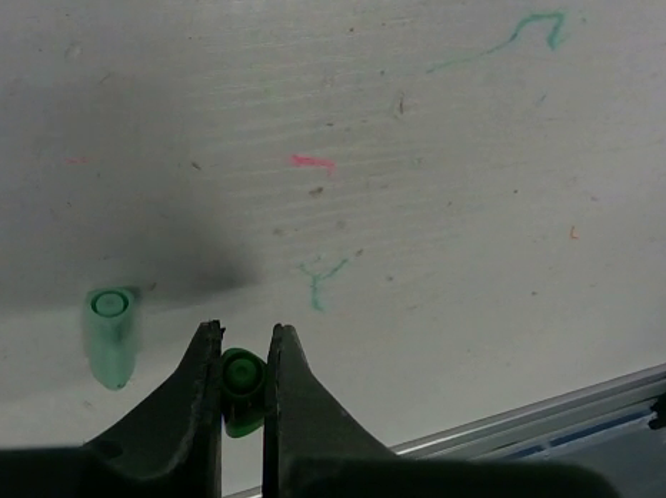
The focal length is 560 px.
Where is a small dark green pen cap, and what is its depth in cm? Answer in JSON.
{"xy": [242, 385], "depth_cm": 12.5}
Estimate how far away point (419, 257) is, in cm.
17.8
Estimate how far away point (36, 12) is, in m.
0.093
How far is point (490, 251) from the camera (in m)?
0.189
